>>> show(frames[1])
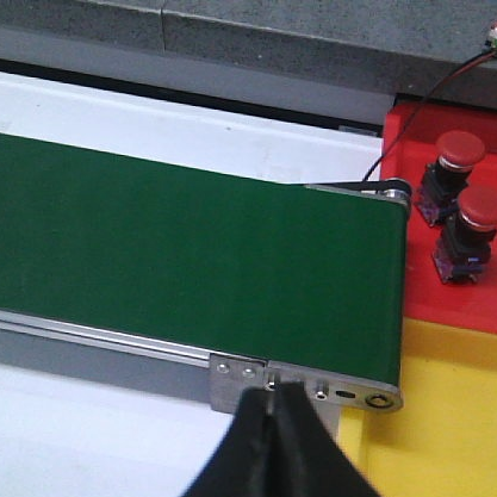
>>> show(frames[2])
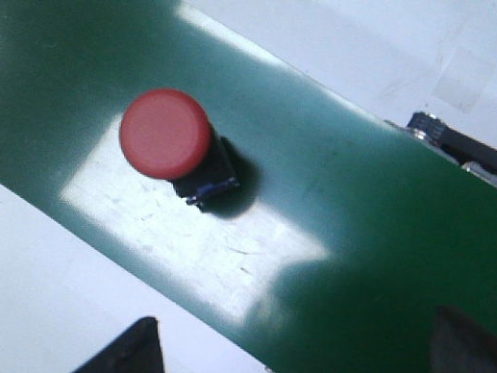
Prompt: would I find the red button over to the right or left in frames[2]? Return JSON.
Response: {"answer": "left"}

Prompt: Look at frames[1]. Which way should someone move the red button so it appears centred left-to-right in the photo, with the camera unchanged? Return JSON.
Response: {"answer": "left"}

